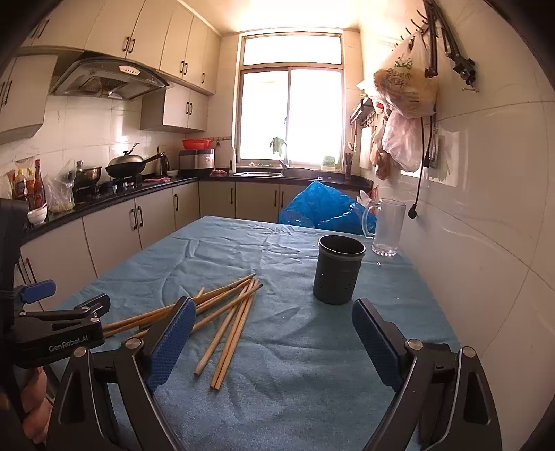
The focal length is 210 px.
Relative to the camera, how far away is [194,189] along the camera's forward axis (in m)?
1.695

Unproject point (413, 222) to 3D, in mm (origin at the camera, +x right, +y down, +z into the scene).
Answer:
(556, -71, 710)

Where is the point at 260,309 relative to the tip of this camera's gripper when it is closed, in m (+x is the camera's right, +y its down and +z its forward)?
(-0.021, 0.073, 0.198)

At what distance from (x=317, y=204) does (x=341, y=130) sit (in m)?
1.408

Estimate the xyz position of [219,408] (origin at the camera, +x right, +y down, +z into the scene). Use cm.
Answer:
(-5.5, 17.1, 16.2)

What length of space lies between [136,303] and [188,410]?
8.59 inches

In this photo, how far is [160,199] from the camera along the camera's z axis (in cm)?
130.0

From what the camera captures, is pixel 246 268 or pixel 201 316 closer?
pixel 201 316

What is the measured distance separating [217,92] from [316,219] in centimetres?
199.6

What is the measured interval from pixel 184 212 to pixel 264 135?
1204 millimetres

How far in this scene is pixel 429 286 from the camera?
53.4 centimetres

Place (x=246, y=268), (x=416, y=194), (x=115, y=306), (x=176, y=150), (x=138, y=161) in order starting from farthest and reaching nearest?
(x=176, y=150) → (x=138, y=161) → (x=416, y=194) → (x=246, y=268) → (x=115, y=306)

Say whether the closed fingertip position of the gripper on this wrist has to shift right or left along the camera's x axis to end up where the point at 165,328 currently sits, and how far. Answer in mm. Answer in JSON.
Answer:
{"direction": "left", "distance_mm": 50}

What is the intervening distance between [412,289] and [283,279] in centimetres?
28.5

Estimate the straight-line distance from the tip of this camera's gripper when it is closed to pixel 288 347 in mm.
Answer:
165

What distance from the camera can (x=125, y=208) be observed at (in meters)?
0.990

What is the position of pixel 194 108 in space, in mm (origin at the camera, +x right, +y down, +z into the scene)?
(-801, -1350, 1766)

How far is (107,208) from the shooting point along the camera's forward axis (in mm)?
859

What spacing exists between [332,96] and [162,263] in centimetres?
221.1

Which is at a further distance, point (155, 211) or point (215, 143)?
point (215, 143)

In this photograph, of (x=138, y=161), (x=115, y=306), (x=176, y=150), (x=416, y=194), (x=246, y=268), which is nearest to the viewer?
(x=115, y=306)

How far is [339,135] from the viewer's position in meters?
1.912

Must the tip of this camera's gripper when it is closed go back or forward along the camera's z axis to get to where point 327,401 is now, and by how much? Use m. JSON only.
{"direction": "forward", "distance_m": 0.047}

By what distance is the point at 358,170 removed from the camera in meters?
1.850

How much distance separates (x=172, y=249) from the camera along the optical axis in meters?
0.502

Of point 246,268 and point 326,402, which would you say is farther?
point 246,268

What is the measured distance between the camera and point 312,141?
2.006 meters
